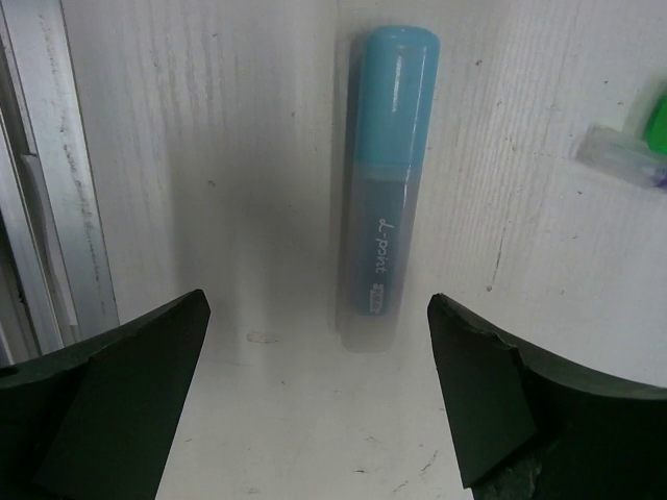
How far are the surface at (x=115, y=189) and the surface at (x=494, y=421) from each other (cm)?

13.9 cm

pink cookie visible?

No

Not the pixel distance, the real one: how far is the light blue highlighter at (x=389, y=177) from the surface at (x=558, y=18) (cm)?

7.8 cm

